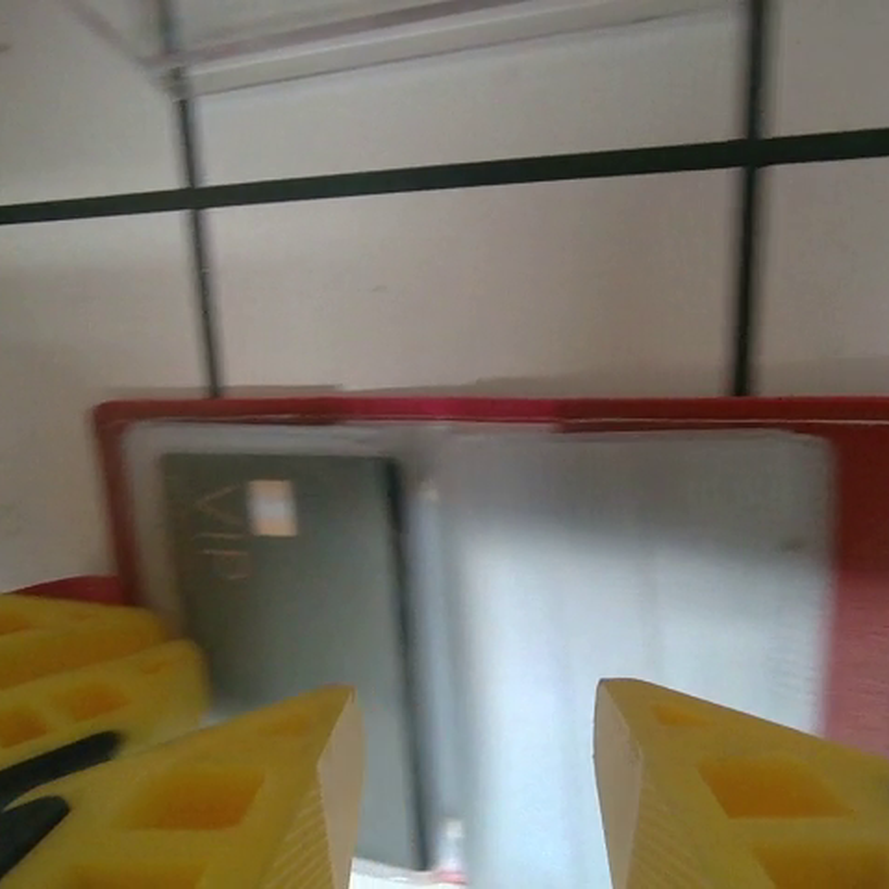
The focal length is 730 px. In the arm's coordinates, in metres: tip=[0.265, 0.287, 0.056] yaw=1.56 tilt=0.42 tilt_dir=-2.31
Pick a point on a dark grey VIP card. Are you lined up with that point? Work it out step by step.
Dark grey VIP card: pixel (282, 541)
Spot straight below the gripper: (542, 607)
Offset right in the image ≈ -0.052 m
Offset up in the image ≈ 0.007 m
Image right, in the arm's axes = (cos(yaw), sin(yaw)) = (cos(1.56), sin(1.56)) = (0.011, 1.000)
Image up, in the arm's axes = (-sin(yaw), cos(yaw)) = (-1.000, 0.011)
Move = offset right · image right + offset up · image up = -0.052 · (0.011, 1.000) + 0.007 · (-1.000, 0.011) = (-0.008, -0.052) m
Goal = tip + move = (0.265, 0.287) + (-0.008, -0.052) = (0.257, 0.235) m
Length of the move = √((-0.008)² + (-0.052)²) = 0.053 m
Lined up (within 0.02 m)? 0.053 ≥ 0.02, so no
